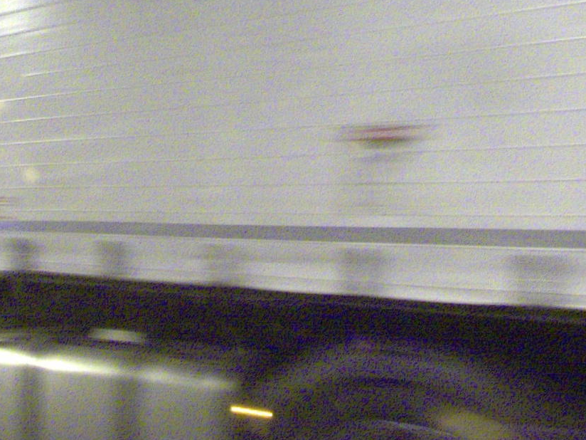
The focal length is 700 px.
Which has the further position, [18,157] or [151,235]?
[18,157]

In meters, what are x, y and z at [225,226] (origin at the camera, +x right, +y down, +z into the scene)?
(-0.25, 0.02, 2.54)

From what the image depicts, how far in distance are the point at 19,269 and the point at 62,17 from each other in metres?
1.33

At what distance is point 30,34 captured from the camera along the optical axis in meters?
3.81

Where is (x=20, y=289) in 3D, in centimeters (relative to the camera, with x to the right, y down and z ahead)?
(-131, 32, 319)

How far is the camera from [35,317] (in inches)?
126

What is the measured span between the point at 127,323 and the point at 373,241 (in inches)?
54.2

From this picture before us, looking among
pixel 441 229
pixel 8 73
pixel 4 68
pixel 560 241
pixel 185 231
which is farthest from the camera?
pixel 8 73

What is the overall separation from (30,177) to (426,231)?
2442mm

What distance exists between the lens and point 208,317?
4.18m

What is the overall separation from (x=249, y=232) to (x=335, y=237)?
318 millimetres

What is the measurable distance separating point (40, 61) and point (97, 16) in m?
1.16

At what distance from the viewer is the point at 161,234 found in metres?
2.71

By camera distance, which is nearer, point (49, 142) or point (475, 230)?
point (475, 230)

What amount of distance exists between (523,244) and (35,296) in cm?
218

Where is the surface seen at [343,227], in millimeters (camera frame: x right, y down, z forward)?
(159, 25, 2389)

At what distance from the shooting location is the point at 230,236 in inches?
100

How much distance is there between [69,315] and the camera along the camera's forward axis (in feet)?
12.6

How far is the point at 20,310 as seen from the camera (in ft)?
10.5

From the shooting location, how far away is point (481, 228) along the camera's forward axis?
232 centimetres

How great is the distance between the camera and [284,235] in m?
2.43

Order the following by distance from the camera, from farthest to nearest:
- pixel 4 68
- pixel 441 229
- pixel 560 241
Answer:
pixel 4 68
pixel 441 229
pixel 560 241

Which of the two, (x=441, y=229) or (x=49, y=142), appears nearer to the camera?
(x=441, y=229)
